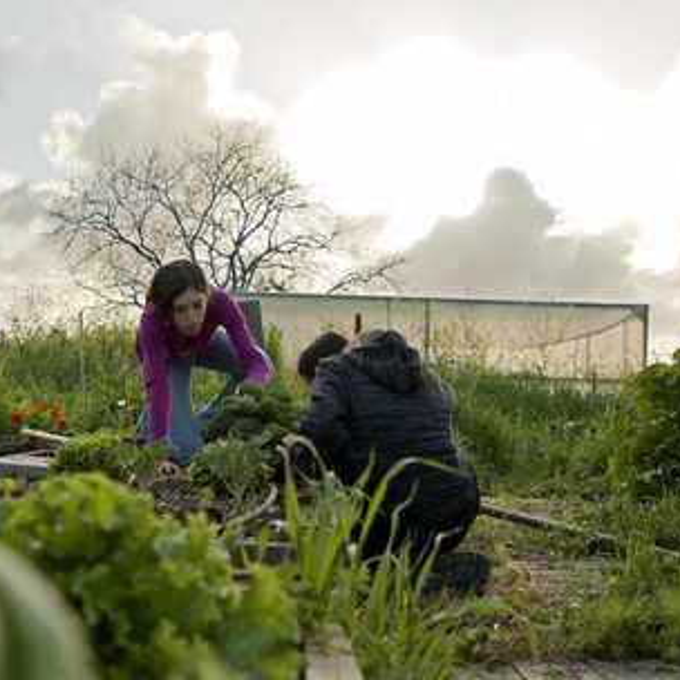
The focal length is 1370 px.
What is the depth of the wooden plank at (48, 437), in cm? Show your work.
Opposite edges: (19, 430), (68, 442)
Actual span ≈ 33.9 cm
Apparent span = √((68 − 19)² + (442 − 430)²) = 50 px
Depth = focal length × actual span ÷ apparent span = 1370 × 33.9 ÷ 50 = 928.9 cm
